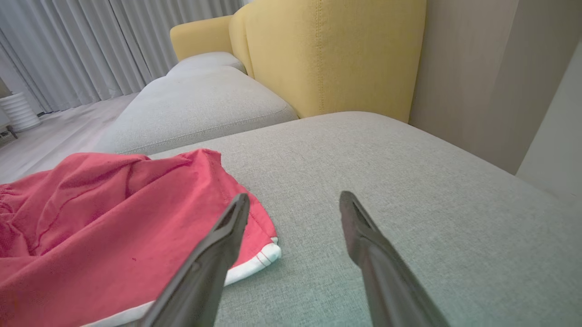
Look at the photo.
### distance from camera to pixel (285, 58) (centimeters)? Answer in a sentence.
It's 67.5 cm away.

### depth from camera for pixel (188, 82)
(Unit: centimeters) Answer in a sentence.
The camera is 91.3 cm from pixel (188, 82).

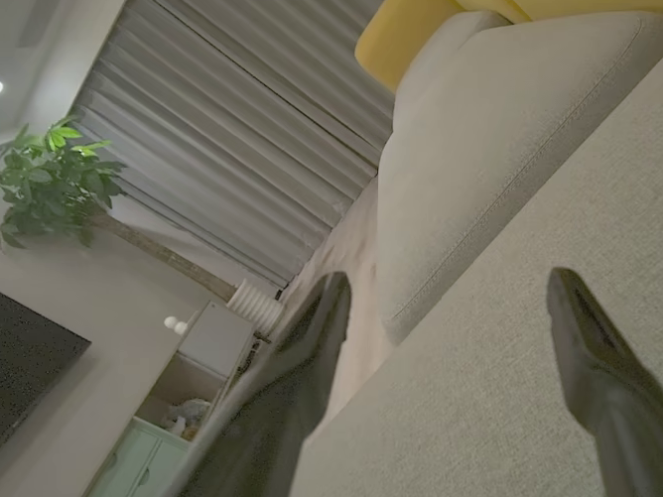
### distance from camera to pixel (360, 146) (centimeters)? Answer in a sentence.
It's 375.0 cm away.

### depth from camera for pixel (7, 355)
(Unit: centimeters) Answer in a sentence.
The camera is 263.7 cm from pixel (7, 355).

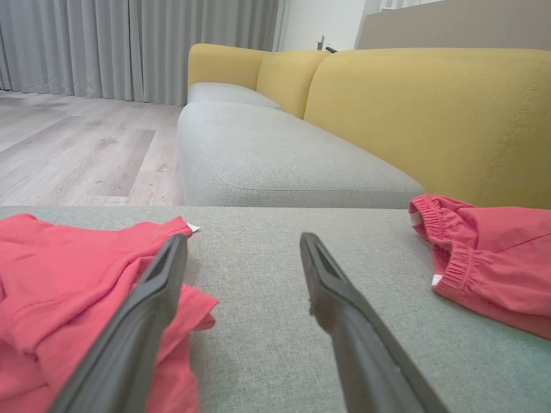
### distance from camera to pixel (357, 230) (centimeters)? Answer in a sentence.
It's 36.6 cm away.

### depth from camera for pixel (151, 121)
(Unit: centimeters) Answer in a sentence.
The camera is 233.2 cm from pixel (151, 121).

